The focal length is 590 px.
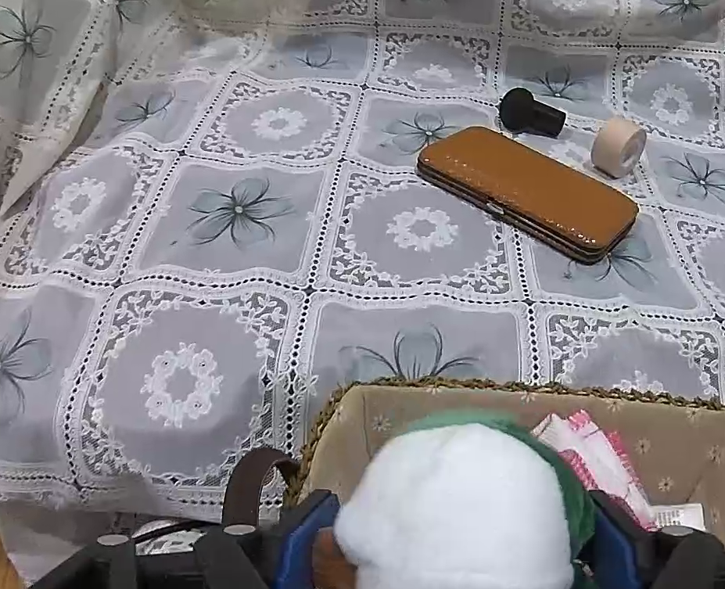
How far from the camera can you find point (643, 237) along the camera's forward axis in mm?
378

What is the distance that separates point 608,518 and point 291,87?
0.479m

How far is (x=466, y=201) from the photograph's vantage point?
15.51 inches

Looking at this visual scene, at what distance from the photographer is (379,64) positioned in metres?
0.556

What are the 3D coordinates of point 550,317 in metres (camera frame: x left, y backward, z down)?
(-0.102, -0.306, 0.012)

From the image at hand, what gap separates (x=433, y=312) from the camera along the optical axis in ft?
1.019

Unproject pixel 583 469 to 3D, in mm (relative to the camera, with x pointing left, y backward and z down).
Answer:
(-90, -221, 72)

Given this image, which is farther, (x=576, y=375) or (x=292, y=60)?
(x=292, y=60)

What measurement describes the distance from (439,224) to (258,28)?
1.162ft

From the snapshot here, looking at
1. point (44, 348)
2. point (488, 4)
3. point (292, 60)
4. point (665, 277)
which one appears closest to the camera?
point (44, 348)

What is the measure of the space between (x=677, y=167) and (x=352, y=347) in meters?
0.357

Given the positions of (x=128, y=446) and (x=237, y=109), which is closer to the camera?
(x=128, y=446)

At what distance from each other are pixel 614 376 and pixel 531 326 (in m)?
0.052

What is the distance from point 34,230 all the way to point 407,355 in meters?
0.279

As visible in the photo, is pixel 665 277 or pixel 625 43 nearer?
pixel 665 277

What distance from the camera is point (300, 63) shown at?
1.809ft

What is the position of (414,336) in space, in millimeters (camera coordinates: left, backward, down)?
(-27, -299, 22)

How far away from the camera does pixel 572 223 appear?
0.354 m

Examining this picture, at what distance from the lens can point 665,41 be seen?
0.504 meters

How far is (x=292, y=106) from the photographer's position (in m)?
0.485

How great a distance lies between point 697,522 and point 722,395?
86mm

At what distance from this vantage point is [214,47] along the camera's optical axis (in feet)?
1.858

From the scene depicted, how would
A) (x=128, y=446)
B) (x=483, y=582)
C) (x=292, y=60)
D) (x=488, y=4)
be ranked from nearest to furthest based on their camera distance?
(x=483, y=582), (x=128, y=446), (x=488, y=4), (x=292, y=60)
